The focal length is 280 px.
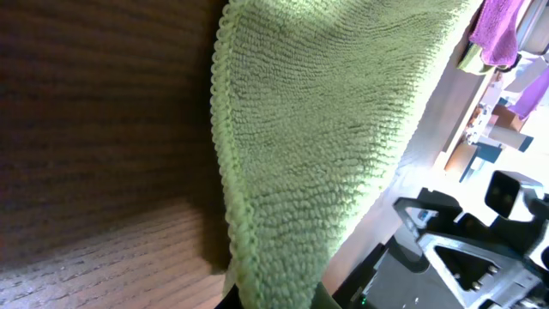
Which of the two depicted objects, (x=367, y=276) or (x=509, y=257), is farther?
(x=367, y=276)

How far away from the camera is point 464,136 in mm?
1132

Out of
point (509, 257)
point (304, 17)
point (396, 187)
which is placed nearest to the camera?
point (304, 17)

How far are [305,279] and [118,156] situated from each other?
0.054 metres

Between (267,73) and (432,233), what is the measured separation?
249mm

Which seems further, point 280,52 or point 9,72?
point 280,52

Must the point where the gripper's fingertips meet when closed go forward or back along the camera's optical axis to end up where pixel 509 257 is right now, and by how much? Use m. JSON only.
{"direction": "forward", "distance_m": 0.147}

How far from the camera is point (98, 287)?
0.082m

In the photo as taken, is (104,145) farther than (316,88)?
No

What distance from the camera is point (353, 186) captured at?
0.079m

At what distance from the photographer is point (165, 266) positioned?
4.00 inches

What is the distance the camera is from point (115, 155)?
2.69 inches

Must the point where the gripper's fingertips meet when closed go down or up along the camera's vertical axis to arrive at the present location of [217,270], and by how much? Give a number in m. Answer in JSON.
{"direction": "down", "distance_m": 0.022}

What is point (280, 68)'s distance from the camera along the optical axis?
0.313ft

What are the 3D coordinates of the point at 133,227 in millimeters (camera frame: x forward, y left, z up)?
(82, 43, -22)

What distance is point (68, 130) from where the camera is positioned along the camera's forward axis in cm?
5.8

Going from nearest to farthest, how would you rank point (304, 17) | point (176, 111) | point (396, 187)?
1. point (176, 111)
2. point (304, 17)
3. point (396, 187)

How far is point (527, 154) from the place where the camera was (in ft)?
5.367

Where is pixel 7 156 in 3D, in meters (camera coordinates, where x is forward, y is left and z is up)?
(0.052, 0.051, 0.000)

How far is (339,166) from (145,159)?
0.054m

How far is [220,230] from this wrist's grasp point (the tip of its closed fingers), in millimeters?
34

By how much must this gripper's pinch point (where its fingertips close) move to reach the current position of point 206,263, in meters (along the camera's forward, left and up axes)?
(0.027, 0.030, -0.014)

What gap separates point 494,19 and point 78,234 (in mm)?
471

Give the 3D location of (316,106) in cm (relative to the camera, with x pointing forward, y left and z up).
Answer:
(9.5, -1.4, 1.7)

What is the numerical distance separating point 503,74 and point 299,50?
1391 millimetres

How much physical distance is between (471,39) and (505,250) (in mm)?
260

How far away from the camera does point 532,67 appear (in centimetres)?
106.9
